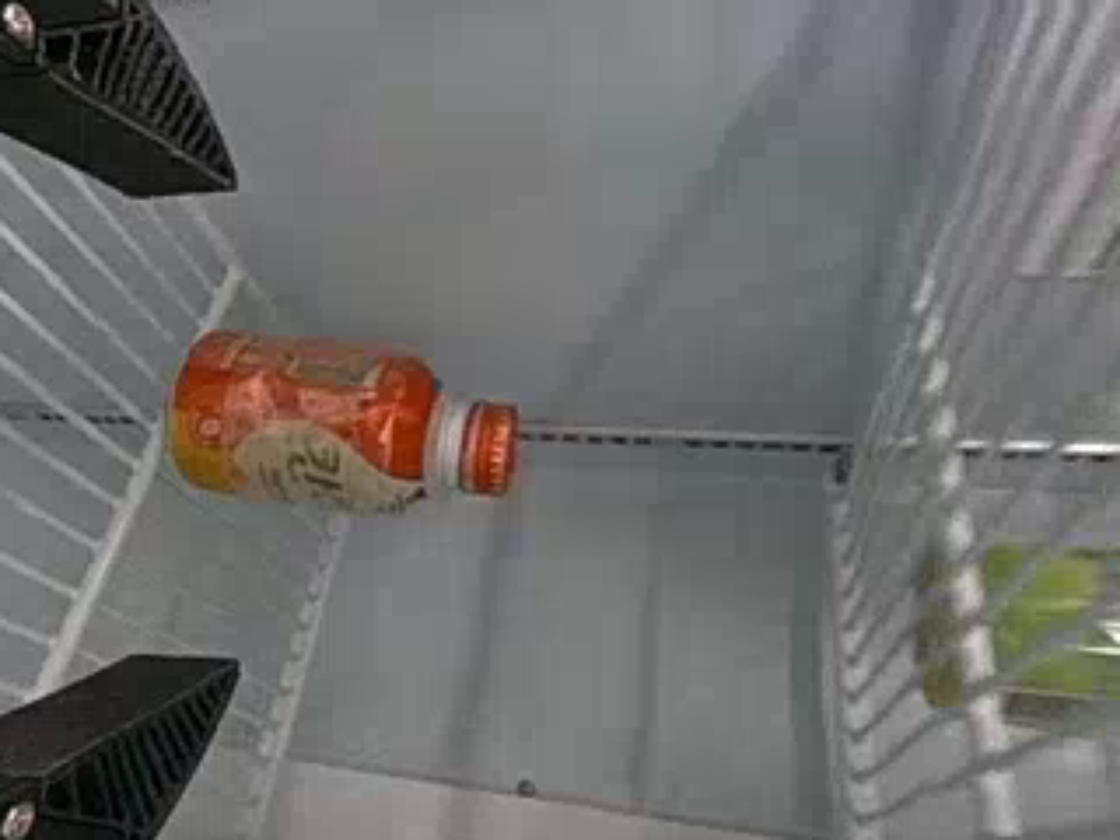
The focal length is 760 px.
How wide is the bottle at (316, 421), for grasping purposes?
about 6.4 cm
Sanity check: how long is the bottle at (316, 421) really?
about 12.8 cm
